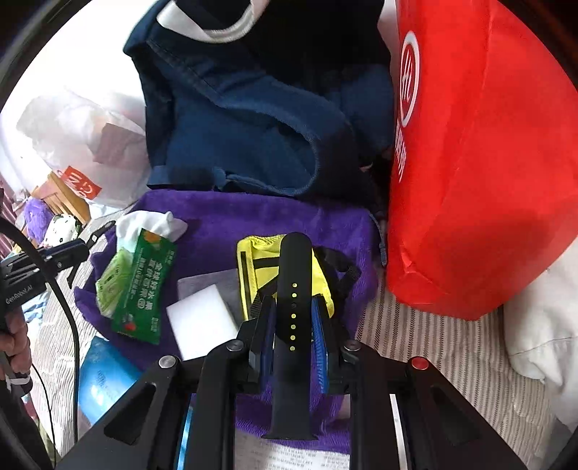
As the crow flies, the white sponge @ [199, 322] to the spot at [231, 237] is 11.4 centimetres.
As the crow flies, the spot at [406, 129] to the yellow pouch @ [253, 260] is 17.3 centimetres.
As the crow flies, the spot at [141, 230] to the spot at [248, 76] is 20.8 centimetres.
